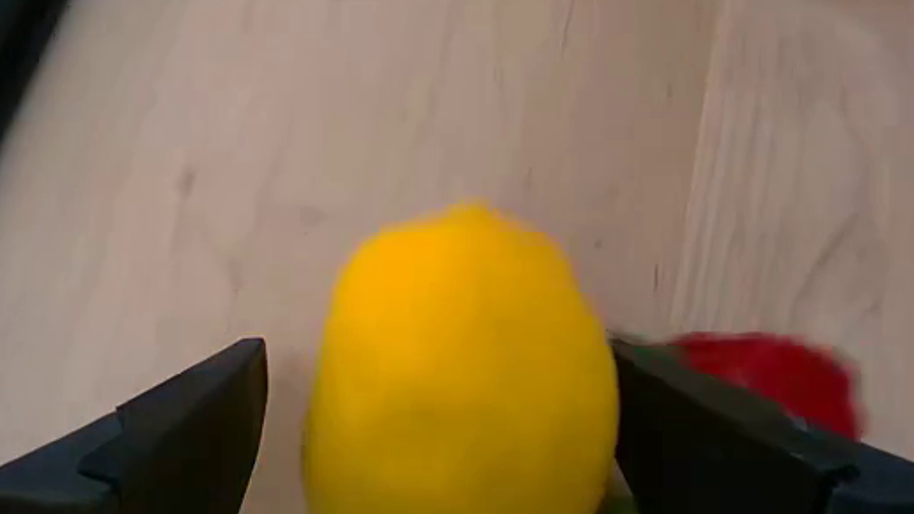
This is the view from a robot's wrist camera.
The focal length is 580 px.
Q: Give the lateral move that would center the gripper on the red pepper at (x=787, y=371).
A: Right 6.6cm.
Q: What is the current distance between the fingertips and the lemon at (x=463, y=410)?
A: 3.4cm.
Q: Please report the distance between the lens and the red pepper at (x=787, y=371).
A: 10.7cm.
